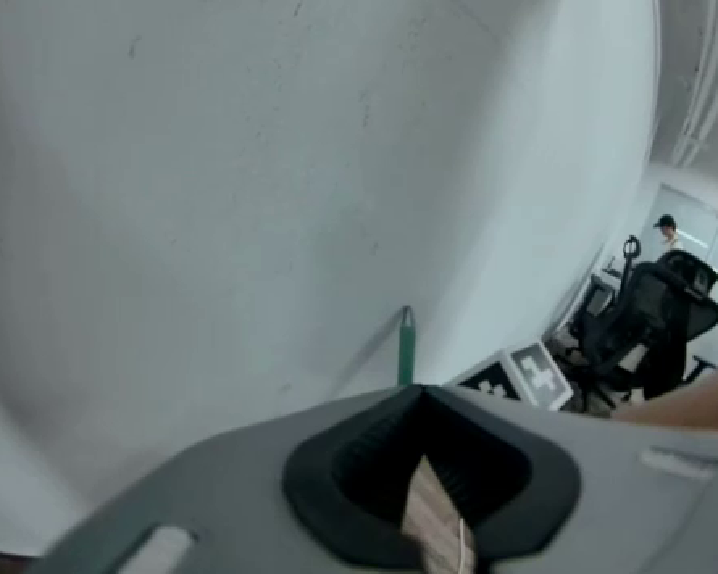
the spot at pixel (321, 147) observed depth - 13cm
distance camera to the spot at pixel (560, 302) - 106cm
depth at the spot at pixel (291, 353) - 21cm
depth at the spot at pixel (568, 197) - 39cm
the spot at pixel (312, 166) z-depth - 14cm
